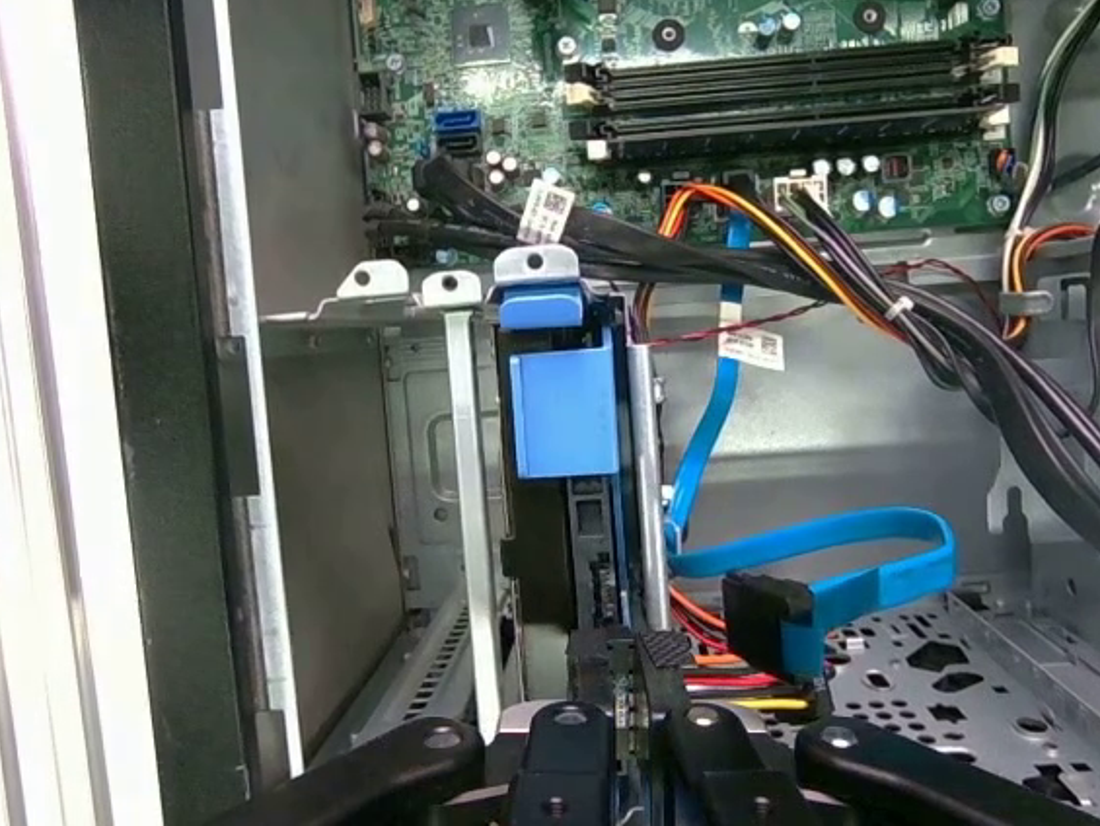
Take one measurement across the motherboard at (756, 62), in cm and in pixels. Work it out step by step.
True span: about 24.1 cm
Endpoints: (357, 62), (1013, 62)
Apparent span = 1013 - 357 = 656 px
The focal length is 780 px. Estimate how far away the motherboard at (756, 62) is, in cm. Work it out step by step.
Depth = focal length * true span / apparent span = 780 * 24.1 / 656 = 28.7 cm
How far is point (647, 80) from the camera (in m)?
0.289
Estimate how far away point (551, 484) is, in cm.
16.6
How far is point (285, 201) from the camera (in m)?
0.216
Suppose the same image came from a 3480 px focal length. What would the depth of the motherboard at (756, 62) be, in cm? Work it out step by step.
Depth = focal length * true span / apparent span = 3480 * 24.1 / 656 = 127.8 cm
